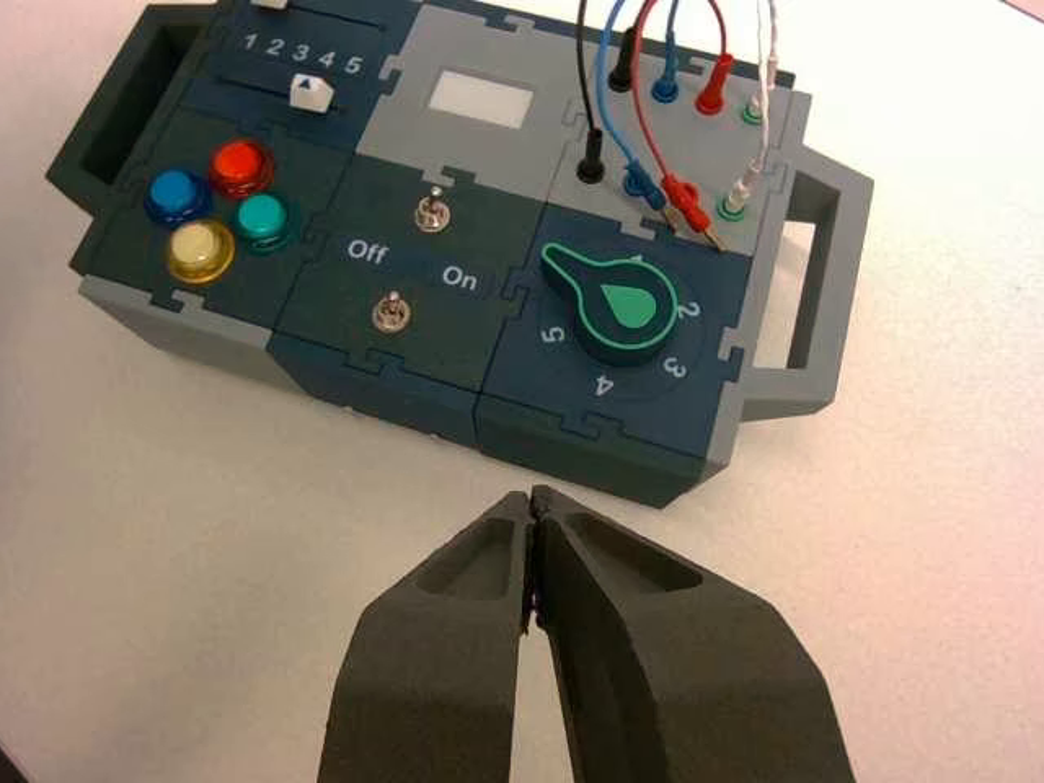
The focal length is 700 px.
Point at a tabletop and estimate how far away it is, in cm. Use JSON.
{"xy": [212, 539], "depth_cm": 37.2}
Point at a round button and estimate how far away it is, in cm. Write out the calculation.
Position in the image: (238, 167)
Edges: (211, 168), (271, 168)
Size in pixels = 271 - 211 = 60 px
Physical size: about 2.8 cm
Depth = focal length * physical size / size in pixels = 700 * 2.8 / 60 = 32.7 cm
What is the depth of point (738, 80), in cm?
34.5
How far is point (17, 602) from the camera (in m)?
0.366
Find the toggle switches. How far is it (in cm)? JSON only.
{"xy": [434, 214], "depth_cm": 32.8}
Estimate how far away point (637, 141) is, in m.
0.337
